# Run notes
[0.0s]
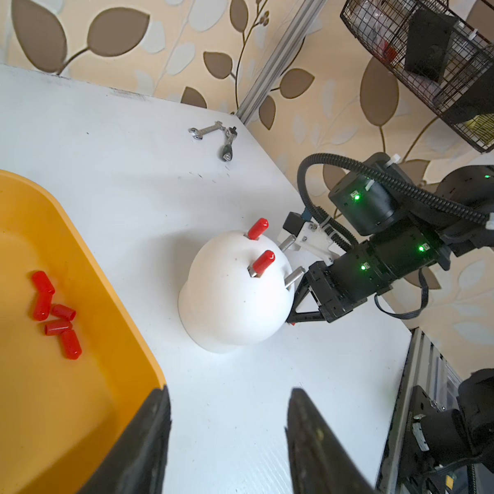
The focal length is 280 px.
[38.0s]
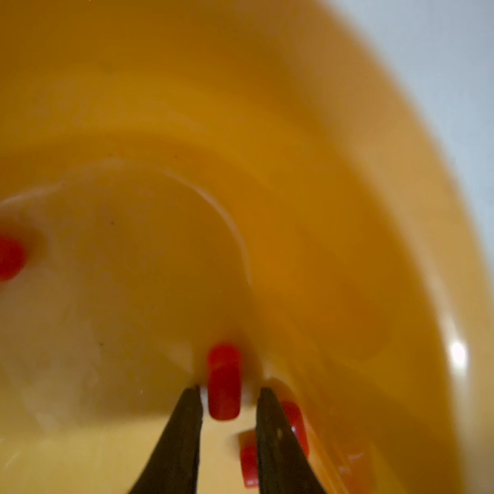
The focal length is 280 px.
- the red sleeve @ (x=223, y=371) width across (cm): 1.1
